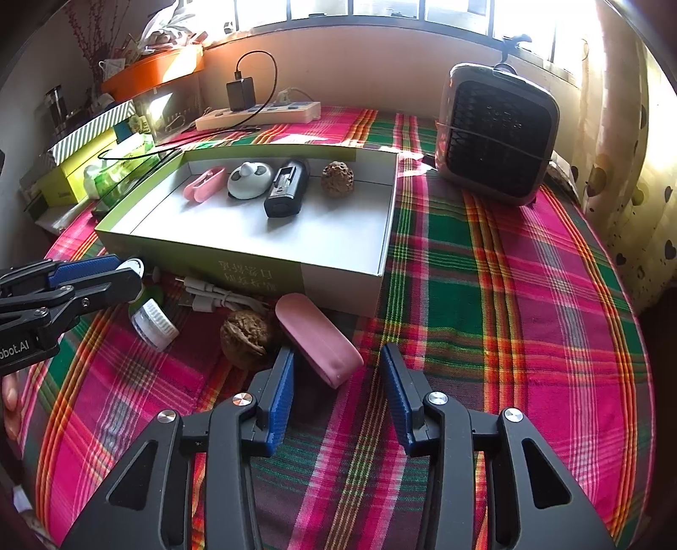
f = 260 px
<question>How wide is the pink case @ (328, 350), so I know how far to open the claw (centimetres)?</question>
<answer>around 1.8 centimetres</answer>
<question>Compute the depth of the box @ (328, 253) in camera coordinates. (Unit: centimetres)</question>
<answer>around 17.2 centimetres</answer>
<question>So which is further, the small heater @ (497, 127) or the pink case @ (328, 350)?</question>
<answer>the small heater</answer>
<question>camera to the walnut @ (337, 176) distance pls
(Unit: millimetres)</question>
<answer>around 193 millimetres</answer>
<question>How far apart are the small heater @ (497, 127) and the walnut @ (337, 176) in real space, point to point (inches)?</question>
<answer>around 6.0 inches</answer>
